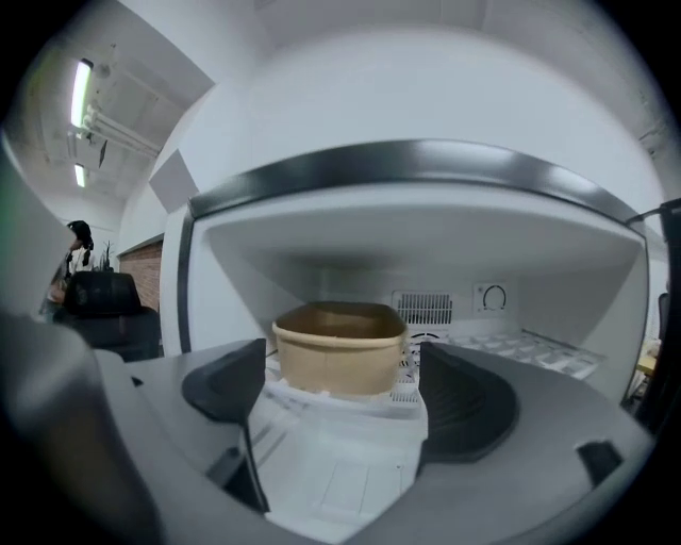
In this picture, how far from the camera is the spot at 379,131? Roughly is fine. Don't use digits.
three hundred thirty-three millimetres
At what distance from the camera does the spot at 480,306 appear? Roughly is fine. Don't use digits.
two hundred one millimetres
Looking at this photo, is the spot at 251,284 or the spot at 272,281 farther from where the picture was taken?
the spot at 272,281
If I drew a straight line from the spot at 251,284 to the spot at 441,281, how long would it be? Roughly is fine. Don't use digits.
two hundred forty-nine millimetres
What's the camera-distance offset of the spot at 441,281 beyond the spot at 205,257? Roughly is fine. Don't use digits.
one hundred thirty-three millimetres
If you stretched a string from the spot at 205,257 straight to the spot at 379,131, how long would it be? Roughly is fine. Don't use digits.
four hundred sixty-three millimetres
